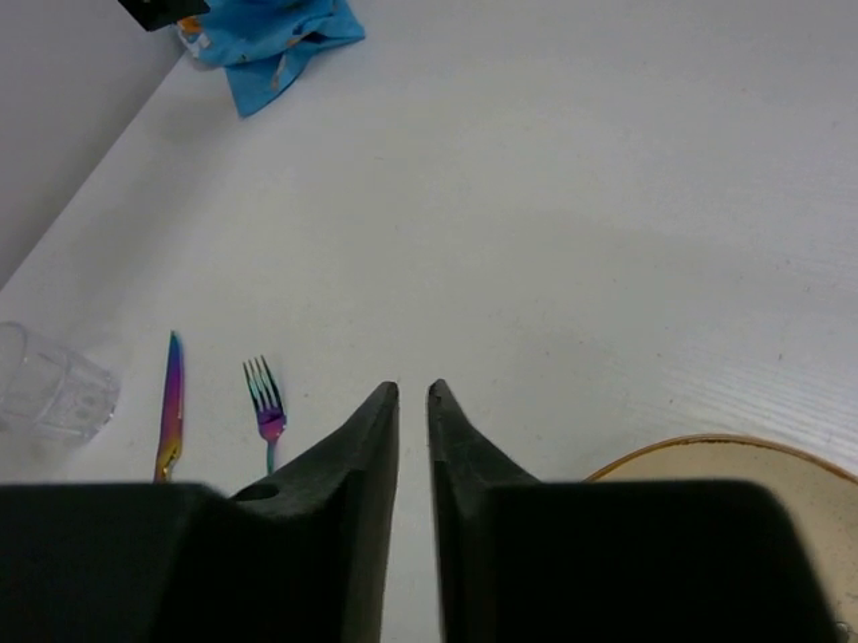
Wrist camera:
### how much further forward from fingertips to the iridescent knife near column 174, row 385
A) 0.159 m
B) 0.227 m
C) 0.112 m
A

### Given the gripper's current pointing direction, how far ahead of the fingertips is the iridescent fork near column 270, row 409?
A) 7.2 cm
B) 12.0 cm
B

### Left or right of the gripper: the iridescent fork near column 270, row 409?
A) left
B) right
A

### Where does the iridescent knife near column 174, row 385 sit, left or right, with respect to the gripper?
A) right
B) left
B

